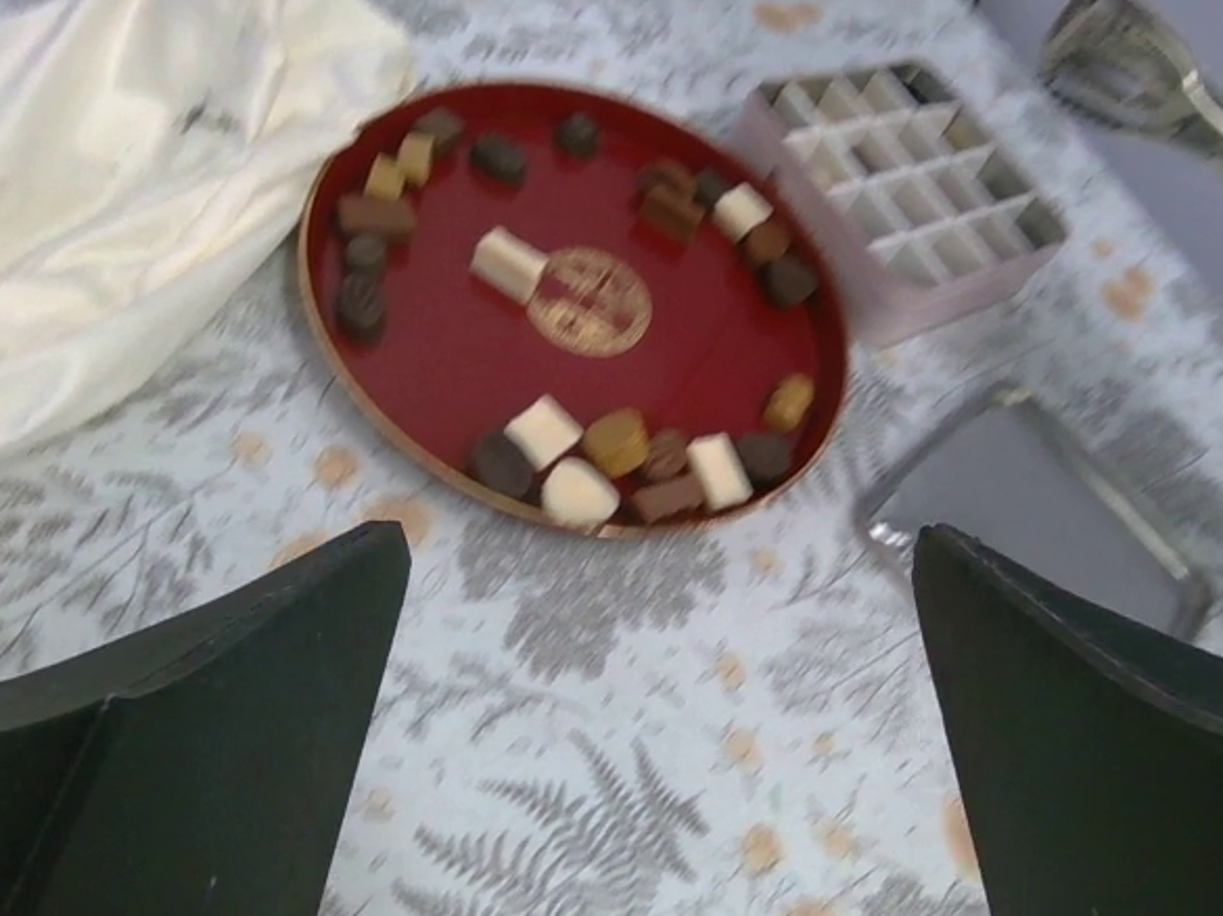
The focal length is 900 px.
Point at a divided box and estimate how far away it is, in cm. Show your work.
Position in the image: (912, 195)
Edges: (829, 75), (978, 307)
Span in the image = sqrt((978 - 829)^2 + (307 - 75)^2) = 276 px
Real span: about 19.1 cm
Depth = focal length * real span / span in the image = 900 * 19.1 / 276 = 62.3 cm
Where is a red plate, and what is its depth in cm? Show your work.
Position in the image: (469, 356)
Edges: (306, 221), (842, 399)
Span in the image = sqrt((842 - 306)^2 + (399 - 221)^2) = 565 px
Real span: about 29.6 cm
Depth = focal length * real span / span in the image = 900 * 29.6 / 565 = 47.2 cm
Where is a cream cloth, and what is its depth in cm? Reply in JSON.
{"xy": [51, 168], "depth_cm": 39.0}
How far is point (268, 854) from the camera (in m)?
0.100
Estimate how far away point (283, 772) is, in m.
0.103
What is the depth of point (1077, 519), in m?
0.550
